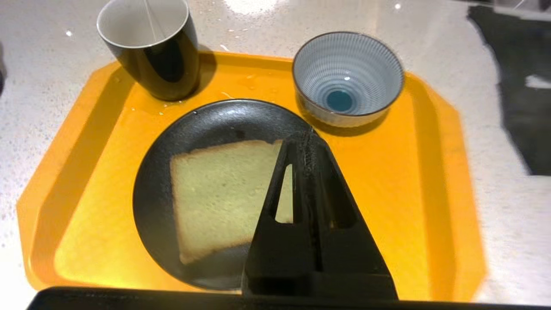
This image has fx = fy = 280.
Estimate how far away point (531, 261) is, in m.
0.262
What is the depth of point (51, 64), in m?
0.361
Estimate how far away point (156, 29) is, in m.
0.299
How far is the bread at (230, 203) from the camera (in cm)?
26.9
